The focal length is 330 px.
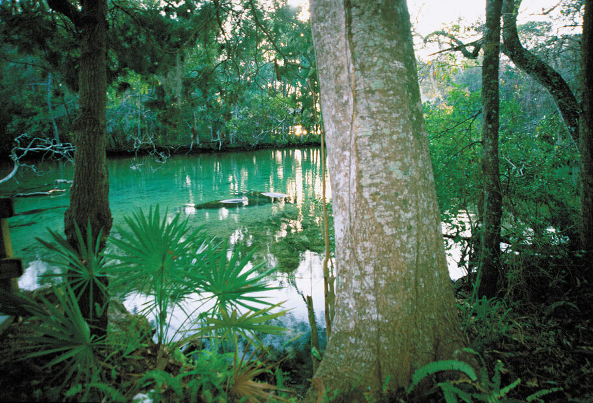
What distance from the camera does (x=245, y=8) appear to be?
13.5 feet

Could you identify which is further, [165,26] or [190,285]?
[165,26]

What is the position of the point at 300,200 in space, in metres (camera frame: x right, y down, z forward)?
(0.10, -0.03, 9.77)

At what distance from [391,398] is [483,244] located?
218 centimetres

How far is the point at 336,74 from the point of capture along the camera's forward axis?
1815mm

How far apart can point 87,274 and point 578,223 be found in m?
4.31

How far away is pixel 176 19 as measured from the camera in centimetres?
450

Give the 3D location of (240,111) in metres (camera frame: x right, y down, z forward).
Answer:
(-4.34, -7.03, 25.98)

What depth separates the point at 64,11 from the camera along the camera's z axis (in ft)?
9.71

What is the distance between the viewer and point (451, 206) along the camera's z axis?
13.6ft

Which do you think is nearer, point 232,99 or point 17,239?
point 232,99

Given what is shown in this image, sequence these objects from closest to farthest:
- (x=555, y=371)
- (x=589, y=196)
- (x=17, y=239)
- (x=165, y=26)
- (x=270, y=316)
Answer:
(x=270, y=316) < (x=555, y=371) < (x=589, y=196) < (x=165, y=26) < (x=17, y=239)

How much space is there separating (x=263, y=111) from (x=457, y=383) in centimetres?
1464

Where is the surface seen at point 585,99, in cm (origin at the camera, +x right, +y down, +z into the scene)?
(266, -94, 308)

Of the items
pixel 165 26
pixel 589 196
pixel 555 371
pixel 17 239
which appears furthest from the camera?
pixel 17 239

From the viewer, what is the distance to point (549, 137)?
4.62 m

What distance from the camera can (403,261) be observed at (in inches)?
69.9

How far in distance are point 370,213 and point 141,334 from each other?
2.41m

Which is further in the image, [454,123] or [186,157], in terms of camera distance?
[186,157]

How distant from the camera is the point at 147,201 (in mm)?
10102

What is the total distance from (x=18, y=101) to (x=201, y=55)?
23242 millimetres

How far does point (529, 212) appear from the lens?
11.2 ft

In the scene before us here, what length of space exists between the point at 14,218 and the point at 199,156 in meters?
20.3
